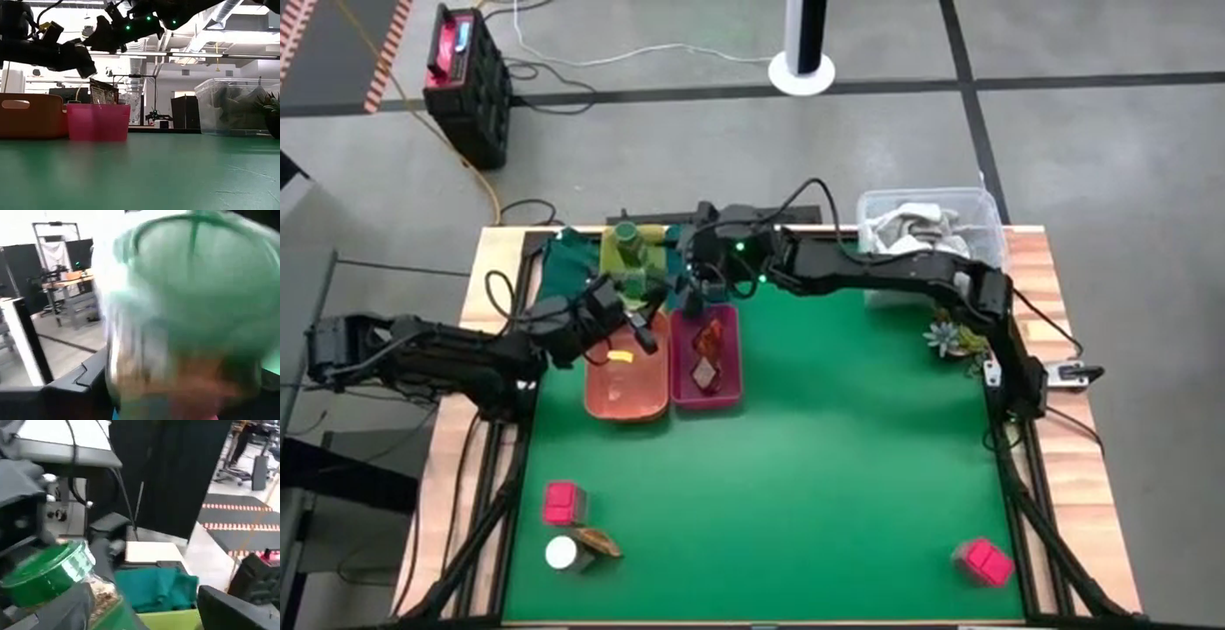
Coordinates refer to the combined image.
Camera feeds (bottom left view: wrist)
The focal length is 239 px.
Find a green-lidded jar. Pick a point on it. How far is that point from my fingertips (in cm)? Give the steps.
Where the fingertips would meet: at (147, 593), depth ≈ 10.9 cm
Green-lidded jar: at (58, 570), depth ≈ 11.7 cm
Forward = object depth - fingertip depth = 11.7 - 10.9 = 0.8 cm
Right of the fingertips ≈ -4.3 cm
Down from the fingertips ≈ -1.0 cm
Distance = √(forward² + right² + down²) = √(0.8² + (-4.3)² + (-1.0)²) = 4.5 cm
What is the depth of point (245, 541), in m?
2.594
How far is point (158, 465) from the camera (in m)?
2.002
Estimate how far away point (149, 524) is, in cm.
232.3
